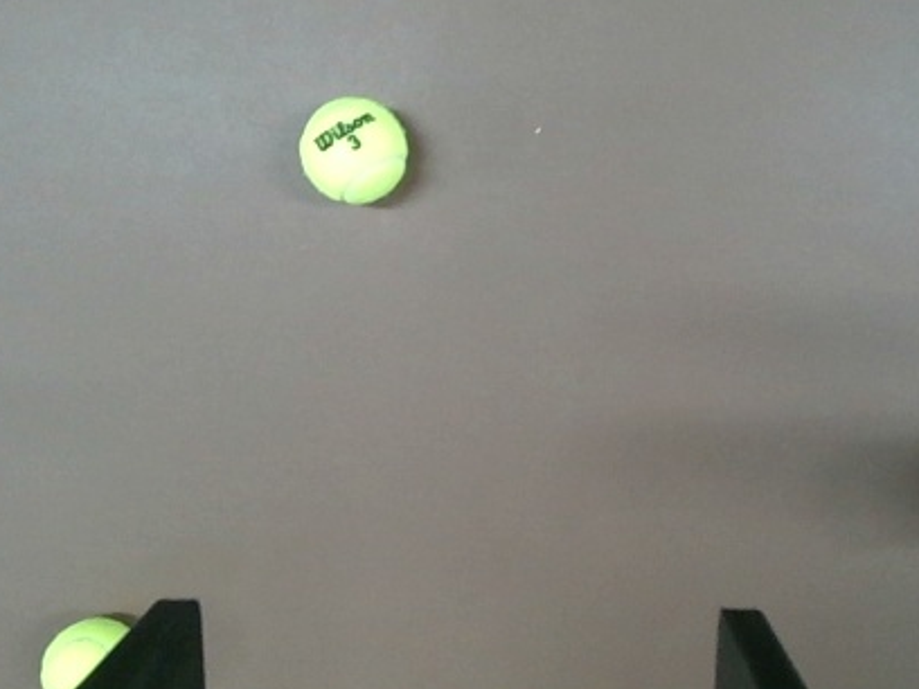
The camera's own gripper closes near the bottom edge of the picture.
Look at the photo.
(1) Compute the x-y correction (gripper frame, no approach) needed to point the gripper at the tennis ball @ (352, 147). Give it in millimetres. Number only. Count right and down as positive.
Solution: [-92, -140]
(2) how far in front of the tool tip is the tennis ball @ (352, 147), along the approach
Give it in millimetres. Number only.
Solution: 393
